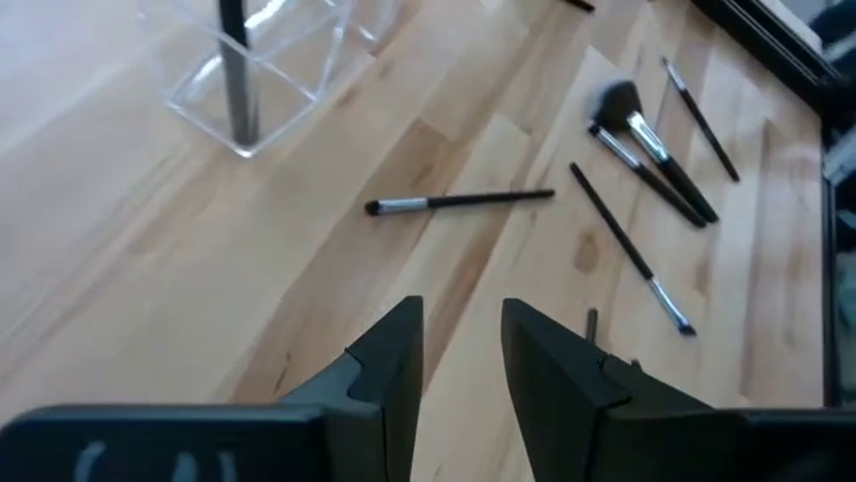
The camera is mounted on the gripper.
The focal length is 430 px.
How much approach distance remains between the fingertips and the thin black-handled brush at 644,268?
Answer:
0.197 metres
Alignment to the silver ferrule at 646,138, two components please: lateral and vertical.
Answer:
right by 0.170 metres, then up by 0.016 metres
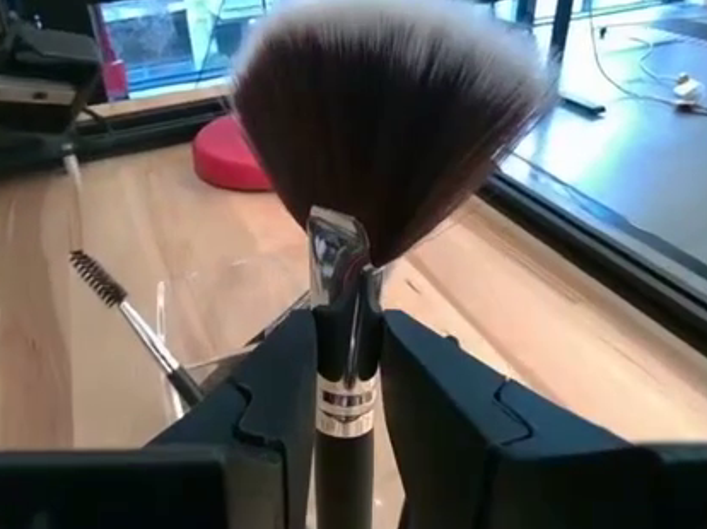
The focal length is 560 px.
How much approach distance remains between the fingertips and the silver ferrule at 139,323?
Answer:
0.075 metres
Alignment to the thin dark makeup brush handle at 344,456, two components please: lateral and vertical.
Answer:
left by 0.003 metres, then down by 0.022 metres
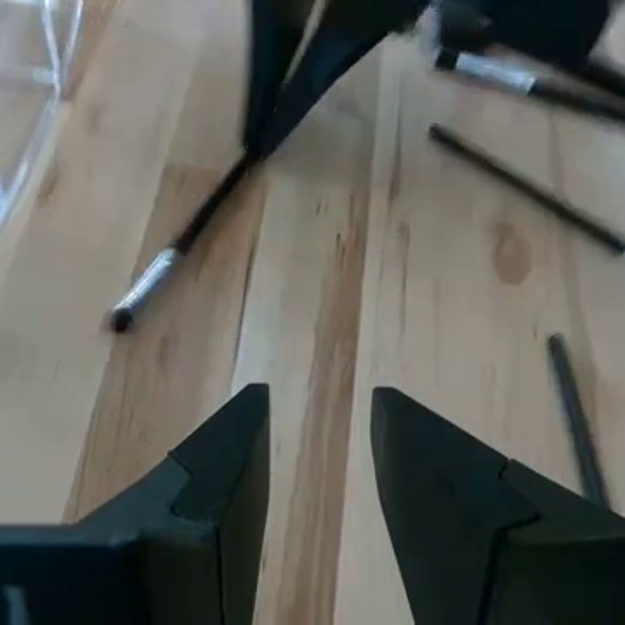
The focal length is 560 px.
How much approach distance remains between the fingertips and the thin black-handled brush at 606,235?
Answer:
0.154 metres
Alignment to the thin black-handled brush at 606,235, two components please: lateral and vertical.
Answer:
right by 0.137 metres, then up by 0.004 metres
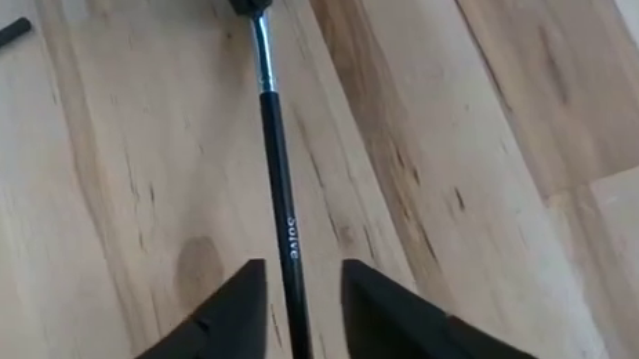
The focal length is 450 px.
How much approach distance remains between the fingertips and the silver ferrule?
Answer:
0.068 metres
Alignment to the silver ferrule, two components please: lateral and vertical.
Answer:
left by 0.013 metres, then up by 0.057 metres
